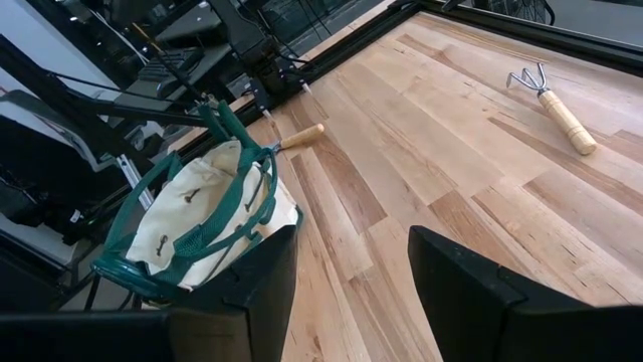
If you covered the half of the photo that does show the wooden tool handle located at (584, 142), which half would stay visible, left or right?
Left
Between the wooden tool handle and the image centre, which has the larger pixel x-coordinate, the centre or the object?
The object
